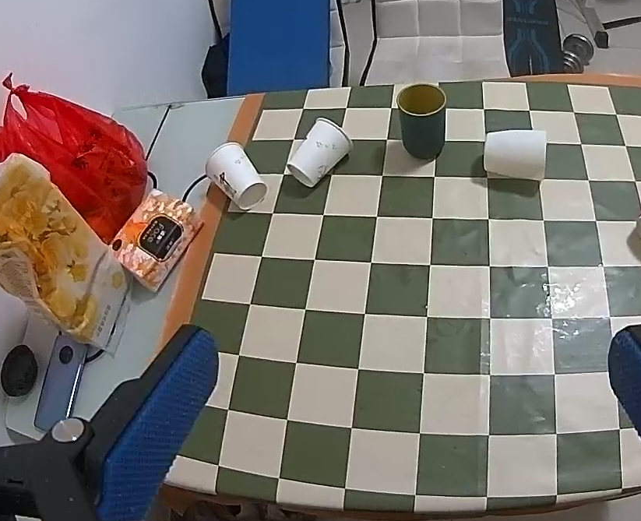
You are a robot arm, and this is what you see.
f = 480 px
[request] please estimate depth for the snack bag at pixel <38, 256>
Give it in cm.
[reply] 52.7 cm
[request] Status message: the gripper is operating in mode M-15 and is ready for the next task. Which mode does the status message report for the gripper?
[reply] The status message reports mode M-15.
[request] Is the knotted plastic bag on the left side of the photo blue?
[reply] No, it is red.
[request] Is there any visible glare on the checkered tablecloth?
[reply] Yes, on the right side.
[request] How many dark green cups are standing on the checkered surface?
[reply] There is one dark green cup.
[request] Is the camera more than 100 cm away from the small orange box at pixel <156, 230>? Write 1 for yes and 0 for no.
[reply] 0
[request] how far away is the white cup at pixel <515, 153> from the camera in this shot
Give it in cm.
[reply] 62.2 cm
